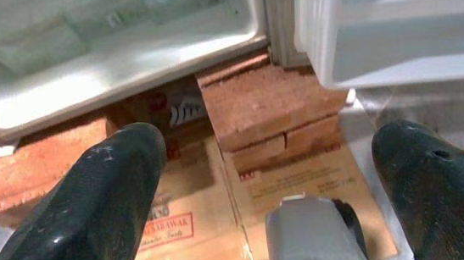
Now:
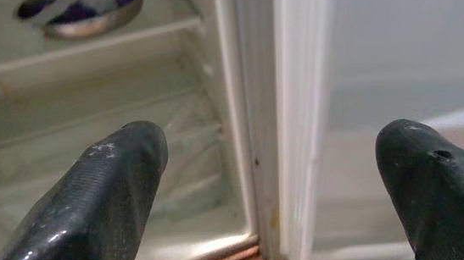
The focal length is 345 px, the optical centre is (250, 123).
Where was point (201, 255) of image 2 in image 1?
[195, 58]
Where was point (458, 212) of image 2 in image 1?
on the gripper
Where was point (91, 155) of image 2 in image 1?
on the gripper
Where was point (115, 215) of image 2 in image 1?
on the gripper
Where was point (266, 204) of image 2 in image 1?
out of view
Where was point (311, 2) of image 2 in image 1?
out of view
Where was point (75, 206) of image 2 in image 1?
on the gripper
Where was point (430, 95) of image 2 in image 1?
out of view
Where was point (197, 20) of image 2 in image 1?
out of view
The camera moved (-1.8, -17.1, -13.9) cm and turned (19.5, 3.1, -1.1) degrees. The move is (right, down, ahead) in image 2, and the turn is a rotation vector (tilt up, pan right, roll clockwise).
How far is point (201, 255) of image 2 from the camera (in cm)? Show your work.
In image 1: (195, 58)
Lens distortion: small
With the camera's turn undone = (195, 58) rotated by (-19.5, -3.1, 1.1) degrees = (176, 175)
Shift in y = 175 - 255 = -80 px
Pixels from centre = 175 - 123 = 52 px
Depth = (focal length * move down - pixels from centre * move ahead) / shift = (345 * (-17.1) - 52 * (-13.9)) / (-80) = (-5899.5 - (-722.8)) / (-80) = -5176.7 / (-80) = 64.7 cm
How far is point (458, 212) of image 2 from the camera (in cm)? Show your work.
In image 1: it moves with the camera, so can't triangulate
Depth by eye ~ 6.5 cm
